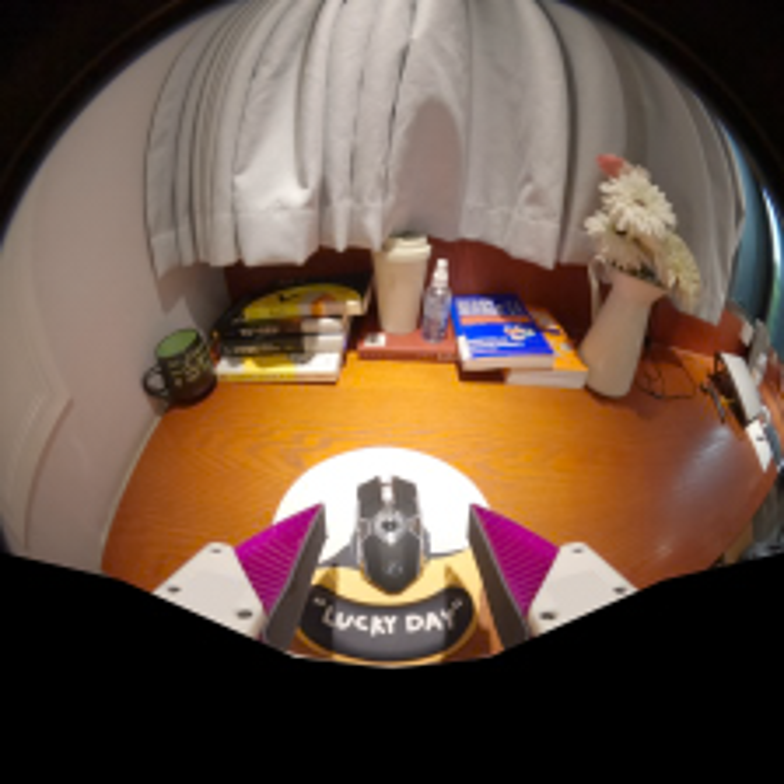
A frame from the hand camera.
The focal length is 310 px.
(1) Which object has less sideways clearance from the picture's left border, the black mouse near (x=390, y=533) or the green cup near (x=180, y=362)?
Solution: The green cup.
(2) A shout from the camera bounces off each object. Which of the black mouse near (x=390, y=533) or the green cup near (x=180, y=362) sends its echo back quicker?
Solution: The black mouse.
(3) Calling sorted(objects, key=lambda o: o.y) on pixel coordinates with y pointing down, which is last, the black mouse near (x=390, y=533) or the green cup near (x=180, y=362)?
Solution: The black mouse.
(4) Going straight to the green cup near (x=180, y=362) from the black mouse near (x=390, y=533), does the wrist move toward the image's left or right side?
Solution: Left.
